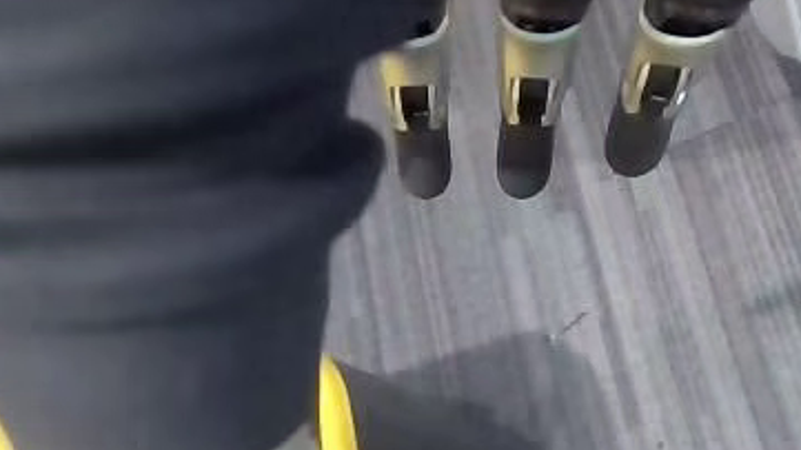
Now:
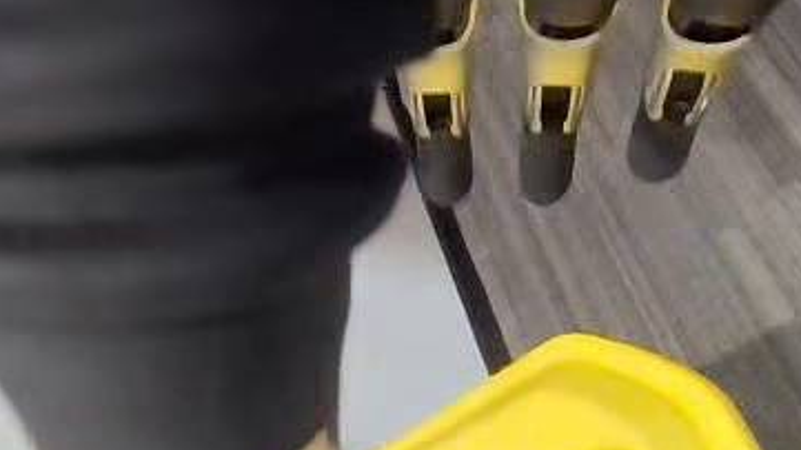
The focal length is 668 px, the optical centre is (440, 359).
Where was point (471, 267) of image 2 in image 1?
hidden
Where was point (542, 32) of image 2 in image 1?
on the gripper
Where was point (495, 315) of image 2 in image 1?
hidden
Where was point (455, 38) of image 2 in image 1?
on the gripper
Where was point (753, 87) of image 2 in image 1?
[557, 123]
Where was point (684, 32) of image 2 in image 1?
on the gripper
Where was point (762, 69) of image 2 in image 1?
[567, 110]
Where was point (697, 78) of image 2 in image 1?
on the gripper
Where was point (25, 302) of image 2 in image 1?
on the gripper
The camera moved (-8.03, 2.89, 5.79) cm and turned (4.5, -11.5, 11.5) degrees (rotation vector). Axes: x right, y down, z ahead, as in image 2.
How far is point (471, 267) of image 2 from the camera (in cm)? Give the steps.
Same point in image 1: hidden, so can't triangulate
Depth by eye ≈ 86.5 cm
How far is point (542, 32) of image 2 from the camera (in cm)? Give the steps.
Same point in image 1: it moves with the camera, so can't triangulate
Depth by eye ≈ 12.5 cm
